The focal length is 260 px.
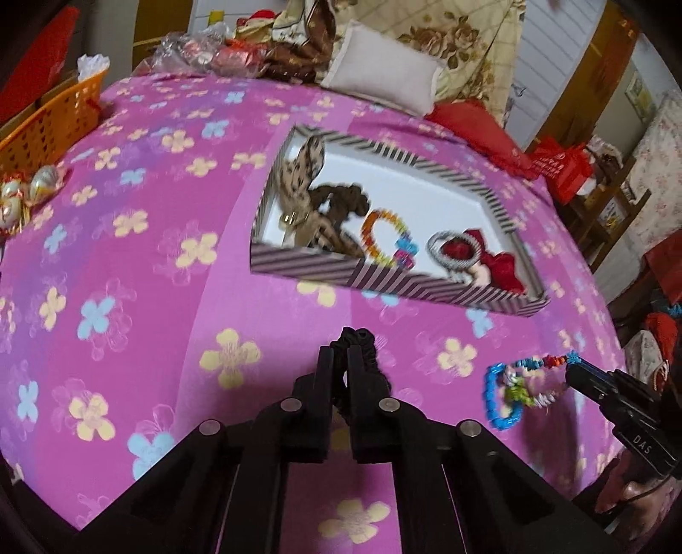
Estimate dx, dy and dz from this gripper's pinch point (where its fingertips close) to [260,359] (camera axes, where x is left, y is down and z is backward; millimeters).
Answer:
(53, 13, -33)

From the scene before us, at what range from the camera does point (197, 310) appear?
0.550 ft

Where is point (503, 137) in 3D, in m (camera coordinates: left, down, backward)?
(-0.524, -0.481, -0.627)

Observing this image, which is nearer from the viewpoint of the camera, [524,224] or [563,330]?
[563,330]

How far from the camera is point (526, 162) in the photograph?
0.628 meters

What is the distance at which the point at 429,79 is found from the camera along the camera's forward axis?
0.726 m

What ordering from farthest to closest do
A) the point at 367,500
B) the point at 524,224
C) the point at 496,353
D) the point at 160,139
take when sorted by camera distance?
1. the point at 524,224
2. the point at 160,139
3. the point at 496,353
4. the point at 367,500

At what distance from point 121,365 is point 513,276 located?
380mm

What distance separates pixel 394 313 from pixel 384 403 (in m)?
0.141

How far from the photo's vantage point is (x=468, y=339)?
8.76 inches

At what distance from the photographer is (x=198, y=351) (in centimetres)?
15.3

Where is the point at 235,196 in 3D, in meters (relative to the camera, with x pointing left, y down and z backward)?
(0.108, -0.092, -0.241)

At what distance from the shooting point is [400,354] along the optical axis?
0.195 metres

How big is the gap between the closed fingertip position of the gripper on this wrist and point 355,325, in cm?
6.9

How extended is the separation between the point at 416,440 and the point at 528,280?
0.317 meters

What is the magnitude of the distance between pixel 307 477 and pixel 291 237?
0.186 m

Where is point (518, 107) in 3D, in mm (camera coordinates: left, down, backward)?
(-869, -879, -831)

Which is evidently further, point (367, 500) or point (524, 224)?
point (524, 224)

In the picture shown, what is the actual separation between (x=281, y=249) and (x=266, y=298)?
41 millimetres

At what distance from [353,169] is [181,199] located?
0.706 feet

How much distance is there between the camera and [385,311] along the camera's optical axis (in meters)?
0.214

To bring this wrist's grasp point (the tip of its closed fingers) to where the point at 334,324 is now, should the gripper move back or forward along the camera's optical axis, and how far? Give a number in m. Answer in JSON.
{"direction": "forward", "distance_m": 0.064}

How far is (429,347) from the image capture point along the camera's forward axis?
0.206m

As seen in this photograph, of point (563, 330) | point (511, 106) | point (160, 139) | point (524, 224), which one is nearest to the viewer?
point (160, 139)

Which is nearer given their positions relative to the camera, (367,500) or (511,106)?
(367,500)

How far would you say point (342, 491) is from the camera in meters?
0.127

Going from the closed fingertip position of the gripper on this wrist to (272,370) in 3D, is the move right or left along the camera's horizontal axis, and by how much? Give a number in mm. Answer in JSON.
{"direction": "left", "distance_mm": 45}
